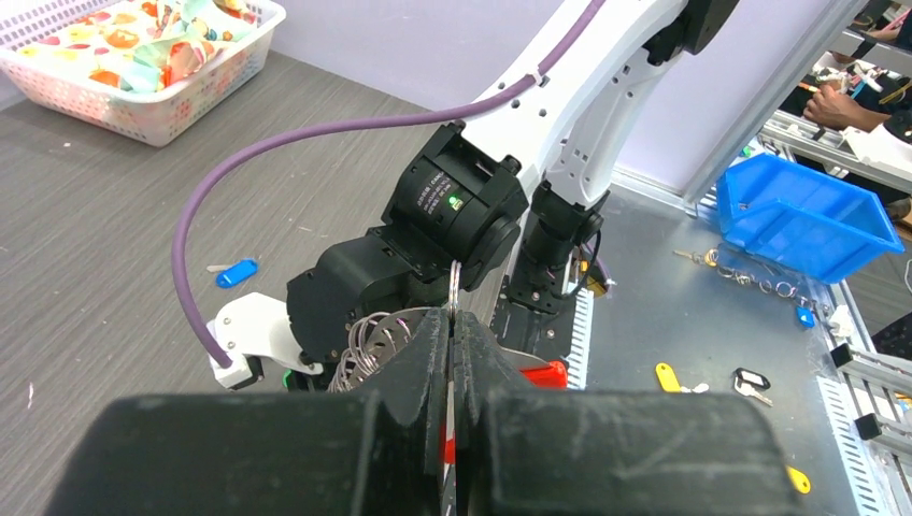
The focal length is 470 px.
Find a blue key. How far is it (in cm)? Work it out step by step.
Location: (237, 272)
Edge pixels: (216, 284), (257, 263)
Size in pixels = √((257 − 216)² + (284 − 263)²) = 46 px
Actual size ≈ 4.9 cm
Distance from the camera = focal length × actual size / size in pixels = 470 × 4.9 / 46 = 50.1 cm
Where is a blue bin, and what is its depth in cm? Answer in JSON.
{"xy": [801, 220], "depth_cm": 73.2}
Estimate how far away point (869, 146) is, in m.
1.151
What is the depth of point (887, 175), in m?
1.121
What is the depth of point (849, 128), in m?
1.203
